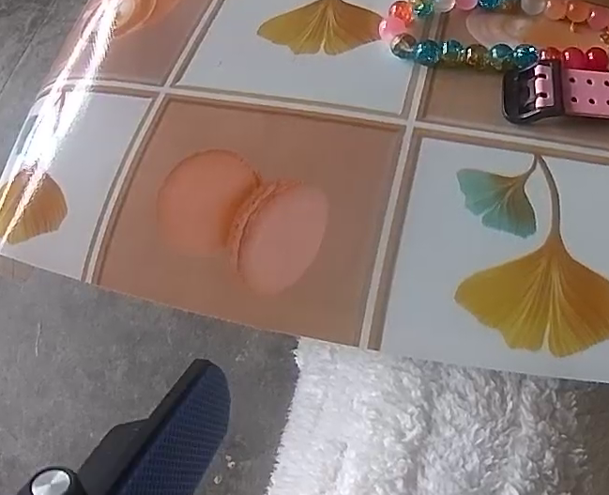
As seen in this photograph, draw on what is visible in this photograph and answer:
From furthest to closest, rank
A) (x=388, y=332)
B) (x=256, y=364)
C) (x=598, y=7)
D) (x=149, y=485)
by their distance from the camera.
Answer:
(x=256, y=364) > (x=598, y=7) > (x=388, y=332) > (x=149, y=485)

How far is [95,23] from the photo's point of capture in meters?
0.260

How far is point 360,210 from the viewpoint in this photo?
0.629 feet

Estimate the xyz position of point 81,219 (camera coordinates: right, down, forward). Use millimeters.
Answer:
(-87, -9, 211)

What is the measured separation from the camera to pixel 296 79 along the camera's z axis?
0.221 m

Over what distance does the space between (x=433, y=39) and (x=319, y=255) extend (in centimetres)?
10.3

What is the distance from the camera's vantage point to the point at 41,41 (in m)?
1.022

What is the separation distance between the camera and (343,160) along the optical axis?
20.1cm

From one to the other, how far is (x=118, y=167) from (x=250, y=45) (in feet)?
0.243

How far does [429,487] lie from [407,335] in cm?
5.6

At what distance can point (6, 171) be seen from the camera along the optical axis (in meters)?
0.233

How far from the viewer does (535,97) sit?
0.191 meters

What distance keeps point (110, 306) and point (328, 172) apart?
63.9 centimetres

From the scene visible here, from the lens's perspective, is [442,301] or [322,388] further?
[322,388]

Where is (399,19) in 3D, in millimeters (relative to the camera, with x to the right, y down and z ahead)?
(36, -92, 219)

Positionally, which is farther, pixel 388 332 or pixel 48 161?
pixel 48 161

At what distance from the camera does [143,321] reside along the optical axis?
0.747m
